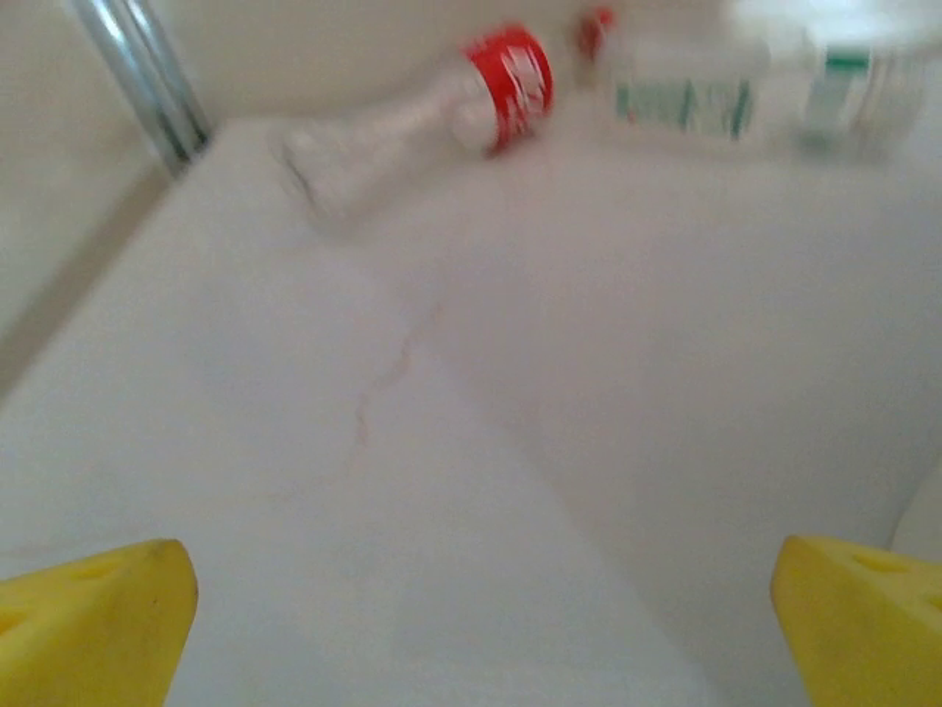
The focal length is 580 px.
Taken left-right from the claw, the bottle at pixel (486, 95) is located 0.5cm right.
The axial distance from the jaws to the bottle at pixel (486, 95) is 28.6cm.
